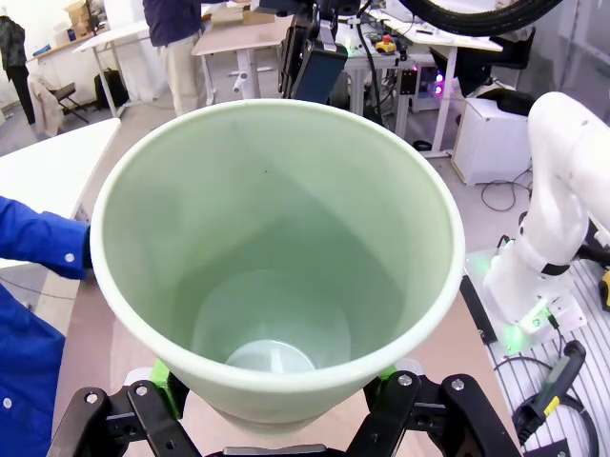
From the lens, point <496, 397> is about 0.35 metres away.
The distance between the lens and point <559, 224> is 0.41 metres.
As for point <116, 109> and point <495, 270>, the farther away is point <116, 109>.
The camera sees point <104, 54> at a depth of 2.80 metres.
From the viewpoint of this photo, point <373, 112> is 2.05 metres away.
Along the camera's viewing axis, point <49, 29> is 2.73 metres out.
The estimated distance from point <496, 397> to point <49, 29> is 4.73 metres.
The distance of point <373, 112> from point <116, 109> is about 2.62 metres.
